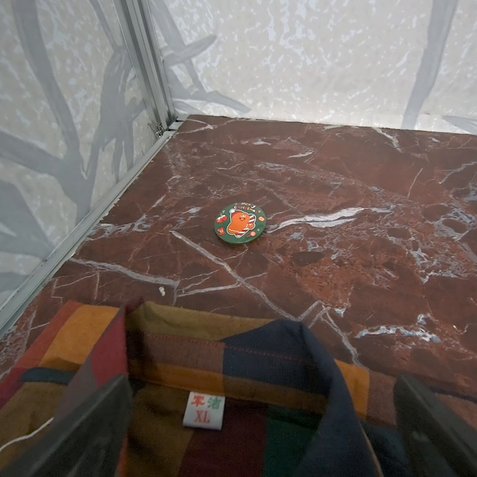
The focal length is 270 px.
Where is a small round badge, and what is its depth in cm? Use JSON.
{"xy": [241, 221], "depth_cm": 25.0}
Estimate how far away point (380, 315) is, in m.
0.19
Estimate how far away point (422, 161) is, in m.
0.32
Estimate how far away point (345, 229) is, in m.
0.25
